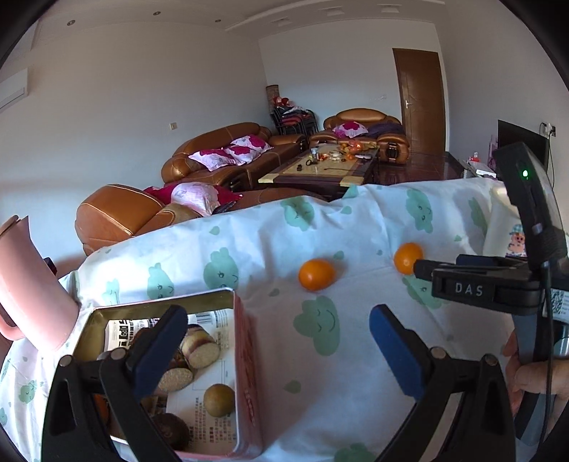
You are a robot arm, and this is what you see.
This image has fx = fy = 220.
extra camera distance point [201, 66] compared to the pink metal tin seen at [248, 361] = 227.5 cm
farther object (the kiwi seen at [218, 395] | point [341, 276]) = point [341, 276]
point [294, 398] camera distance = 13.4 cm
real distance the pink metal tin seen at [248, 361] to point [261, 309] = 7.1 cm
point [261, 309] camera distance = 22.0 cm
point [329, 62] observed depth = 320.2 cm
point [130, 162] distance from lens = 189.0 cm
